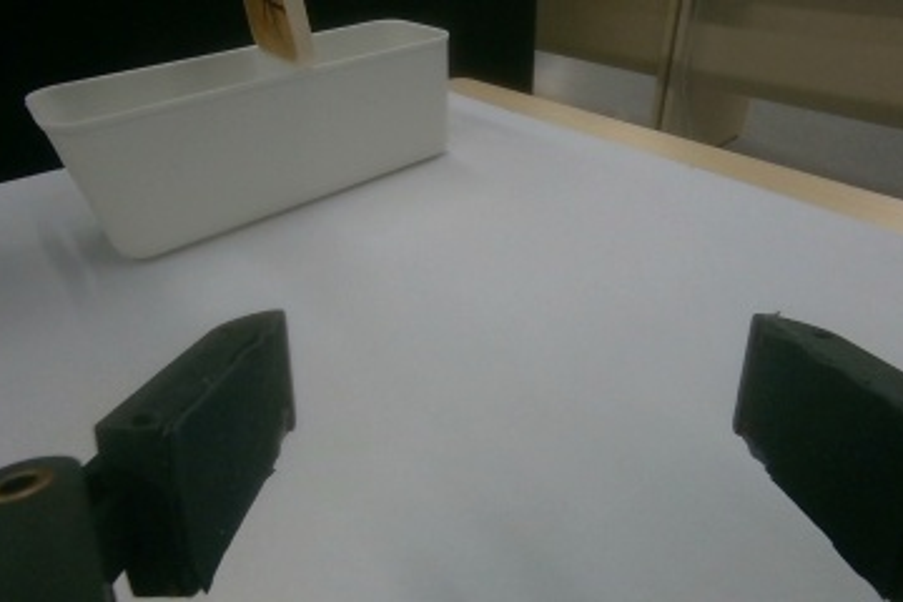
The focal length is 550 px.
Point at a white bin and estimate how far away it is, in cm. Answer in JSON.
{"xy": [204, 141], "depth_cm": 33.6}
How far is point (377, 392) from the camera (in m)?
0.254
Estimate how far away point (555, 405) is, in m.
0.244
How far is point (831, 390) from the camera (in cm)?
7.9
